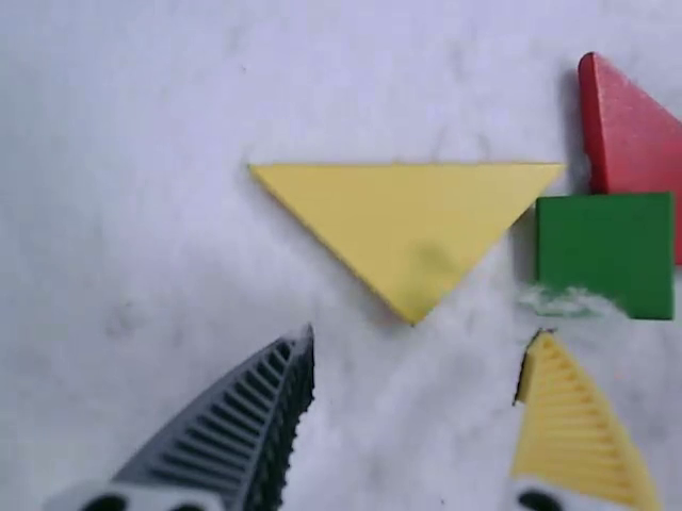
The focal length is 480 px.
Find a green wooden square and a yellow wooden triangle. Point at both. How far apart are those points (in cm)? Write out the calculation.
Green wooden square: at (605, 257), depth ≈ 12.6 cm
Yellow wooden triangle: at (410, 229), depth ≈ 12.8 cm
Offset across the image ≈ 5.0 cm
Depth offset = 12.8 - 12.6 = 0.2 cm
Distance = √(offset across the image² + depth offset²) = √(5.0² + 0.2²) = 5.0 cm
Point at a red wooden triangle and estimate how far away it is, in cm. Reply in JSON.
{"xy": [630, 138], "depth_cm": 13.4}
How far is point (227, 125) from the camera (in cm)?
13.6
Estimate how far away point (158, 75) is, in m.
0.135
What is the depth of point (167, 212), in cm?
13.4
